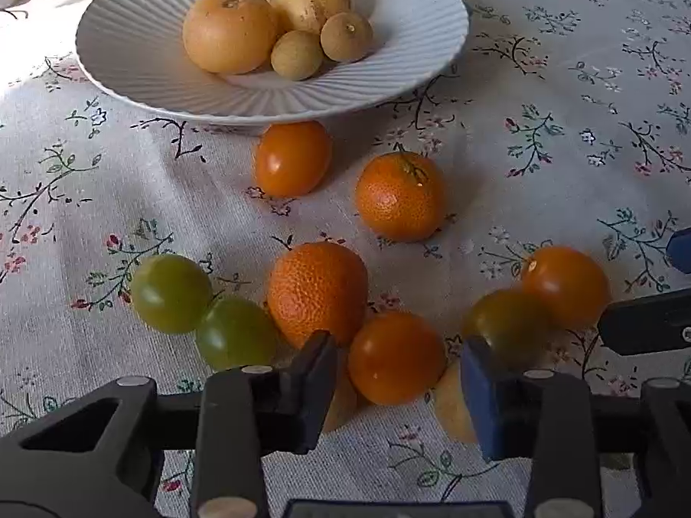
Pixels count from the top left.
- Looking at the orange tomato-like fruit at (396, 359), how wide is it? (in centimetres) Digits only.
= 3.0
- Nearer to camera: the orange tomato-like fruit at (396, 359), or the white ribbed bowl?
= orange tomato-like fruit
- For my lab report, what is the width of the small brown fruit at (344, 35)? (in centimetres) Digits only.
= 2.7
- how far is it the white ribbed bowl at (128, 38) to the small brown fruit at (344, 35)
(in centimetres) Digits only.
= 11.6
